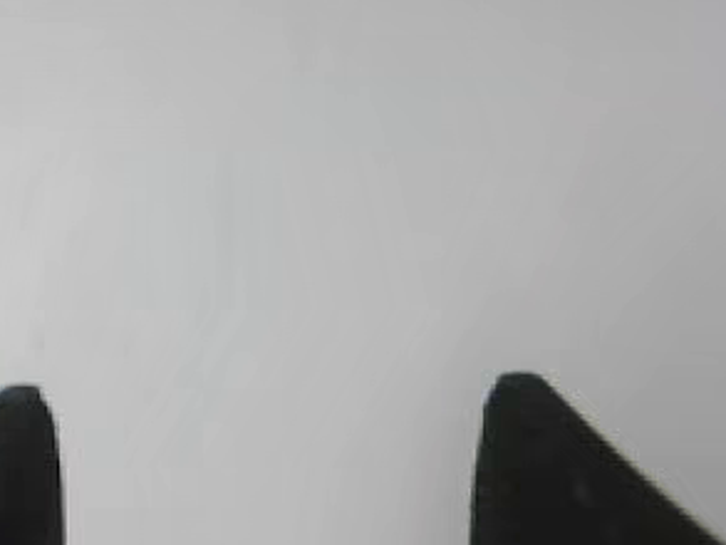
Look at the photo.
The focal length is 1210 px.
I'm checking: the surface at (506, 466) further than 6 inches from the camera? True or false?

false

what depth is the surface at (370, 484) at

about 12.8 inches

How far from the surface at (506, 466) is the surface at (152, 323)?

about 9.0 inches

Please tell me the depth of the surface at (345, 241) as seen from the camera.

about 13.2 inches

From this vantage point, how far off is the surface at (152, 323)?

about 12.9 inches

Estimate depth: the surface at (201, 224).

about 13.1 inches

